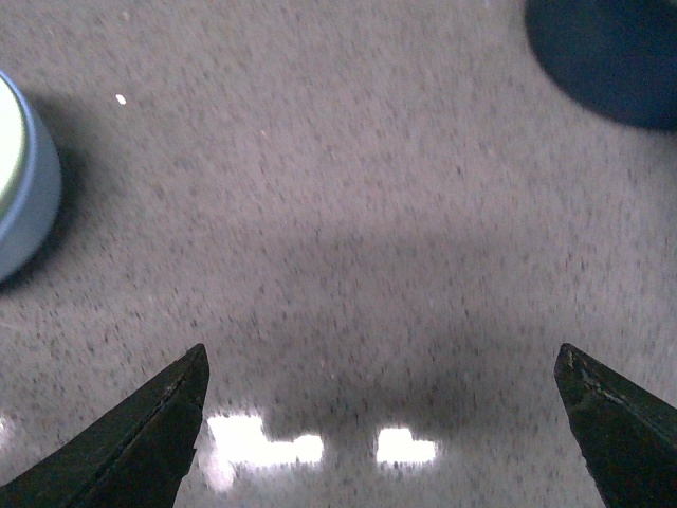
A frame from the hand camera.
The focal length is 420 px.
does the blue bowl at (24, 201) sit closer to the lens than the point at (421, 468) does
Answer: Yes.
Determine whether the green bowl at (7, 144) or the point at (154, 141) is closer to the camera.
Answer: The green bowl at (7, 144).
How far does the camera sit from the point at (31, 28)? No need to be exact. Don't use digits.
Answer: Two hundred sixty-two millimetres.
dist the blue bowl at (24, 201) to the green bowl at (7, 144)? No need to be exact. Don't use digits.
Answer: Twenty-five millimetres.
